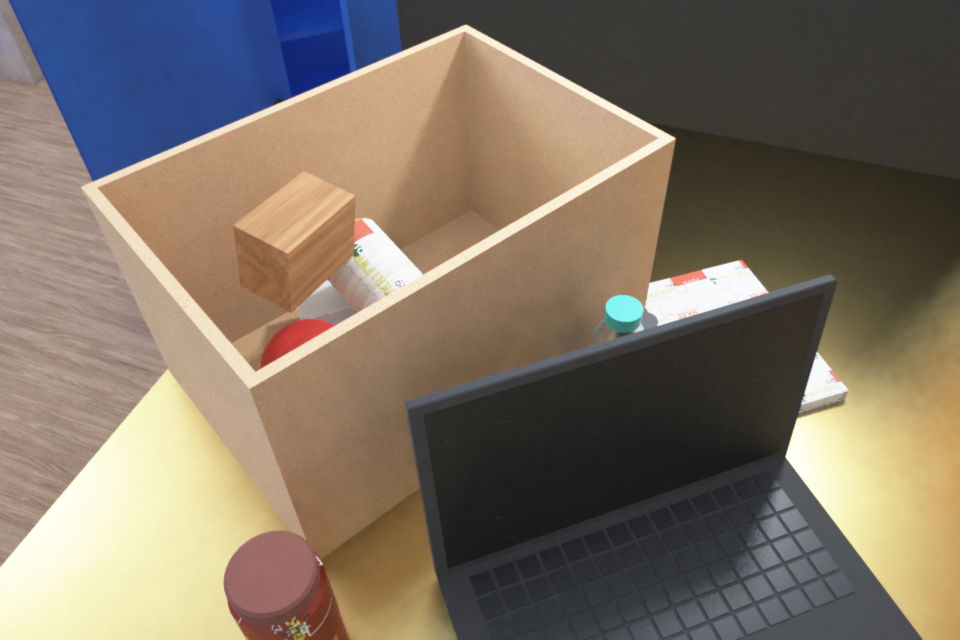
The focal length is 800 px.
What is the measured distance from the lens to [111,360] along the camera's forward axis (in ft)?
6.376

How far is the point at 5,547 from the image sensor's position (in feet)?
5.271

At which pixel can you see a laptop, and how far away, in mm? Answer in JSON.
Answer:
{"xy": [645, 490], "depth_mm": 627}

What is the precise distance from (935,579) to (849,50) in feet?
1.878

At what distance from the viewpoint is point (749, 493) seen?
25.42 inches

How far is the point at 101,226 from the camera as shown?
0.627m

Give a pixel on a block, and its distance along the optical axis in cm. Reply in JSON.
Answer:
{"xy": [295, 240], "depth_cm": 59.5}

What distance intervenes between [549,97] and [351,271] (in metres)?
0.235

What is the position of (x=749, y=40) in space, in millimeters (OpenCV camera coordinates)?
(310, -321, 917)

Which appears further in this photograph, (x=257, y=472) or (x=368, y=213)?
(x=368, y=213)

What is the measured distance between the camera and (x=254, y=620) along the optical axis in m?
0.467

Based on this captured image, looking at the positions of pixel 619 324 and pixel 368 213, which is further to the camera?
pixel 368 213

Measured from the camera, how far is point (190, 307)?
51.5 centimetres

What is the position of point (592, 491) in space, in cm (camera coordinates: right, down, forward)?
(8.5, 12.9, 60.3)

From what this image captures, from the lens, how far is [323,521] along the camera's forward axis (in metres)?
0.601

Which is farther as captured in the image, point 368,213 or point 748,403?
point 368,213

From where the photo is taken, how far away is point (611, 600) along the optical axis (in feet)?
1.930

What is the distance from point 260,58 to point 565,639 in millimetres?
1313

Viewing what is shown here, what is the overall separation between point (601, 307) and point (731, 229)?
265 mm
